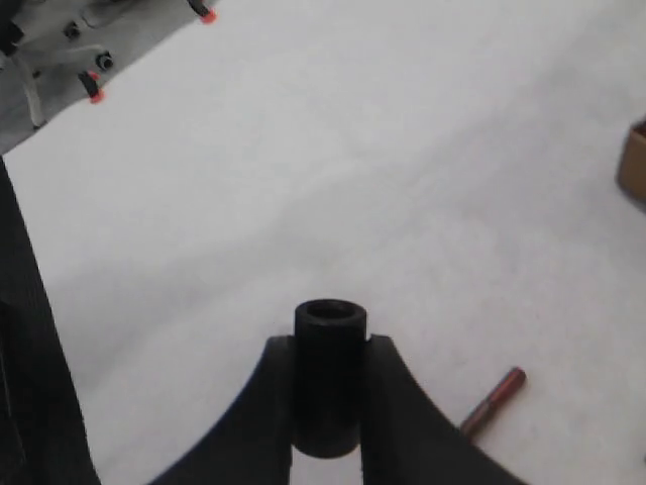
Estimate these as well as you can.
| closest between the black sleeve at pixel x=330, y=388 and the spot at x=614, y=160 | The black sleeve at pixel x=330, y=388. |
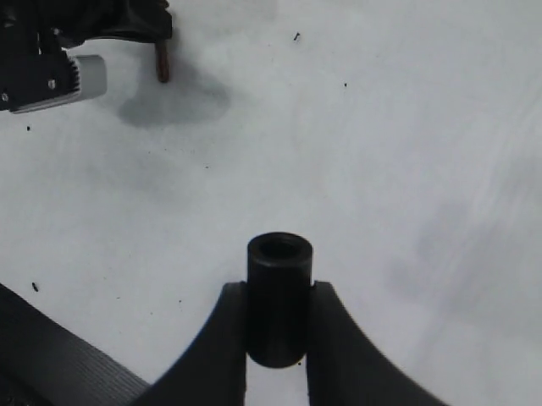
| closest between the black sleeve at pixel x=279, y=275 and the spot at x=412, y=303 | The black sleeve at pixel x=279, y=275. |
